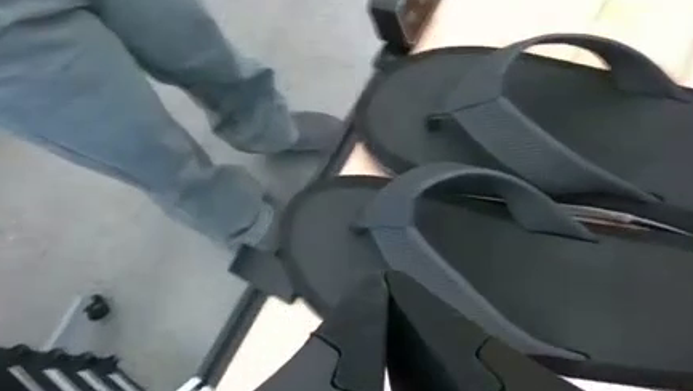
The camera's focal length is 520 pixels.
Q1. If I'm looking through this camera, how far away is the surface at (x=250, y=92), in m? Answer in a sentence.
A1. The surface at (x=250, y=92) appears at a camera distance of 1.037 m.

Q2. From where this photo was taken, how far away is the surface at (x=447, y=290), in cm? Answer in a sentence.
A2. The surface at (x=447, y=290) has a depth from the camera of 28.7 cm.

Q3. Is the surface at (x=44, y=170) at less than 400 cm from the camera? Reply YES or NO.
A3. YES

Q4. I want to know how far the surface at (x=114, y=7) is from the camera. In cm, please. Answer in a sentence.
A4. The depth of the surface at (x=114, y=7) is 70.1 cm.

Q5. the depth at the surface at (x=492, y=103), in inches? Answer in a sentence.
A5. From where the picture was taken, the surface at (x=492, y=103) is about 12.0 in away.

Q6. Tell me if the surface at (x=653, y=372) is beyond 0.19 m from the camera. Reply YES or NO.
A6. YES

